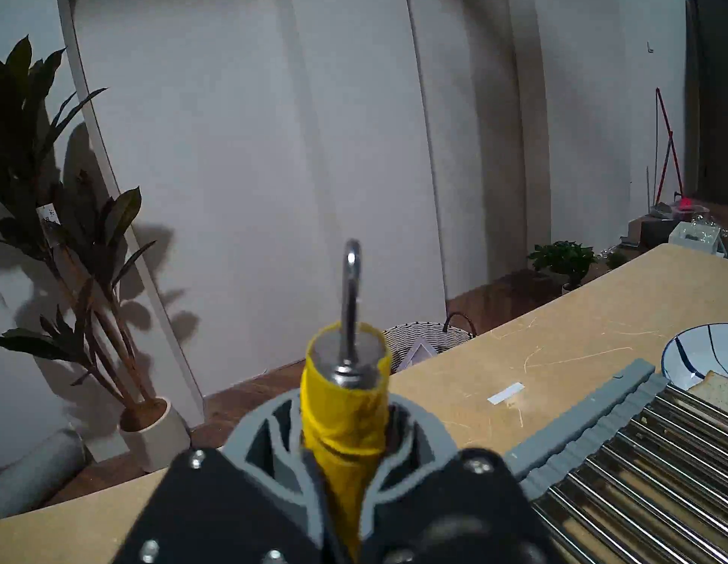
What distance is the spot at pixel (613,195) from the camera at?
228.1 cm
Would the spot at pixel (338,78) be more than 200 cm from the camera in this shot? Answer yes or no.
No
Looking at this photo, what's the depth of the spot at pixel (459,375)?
42.0 cm
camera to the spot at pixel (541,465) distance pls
21.0 cm
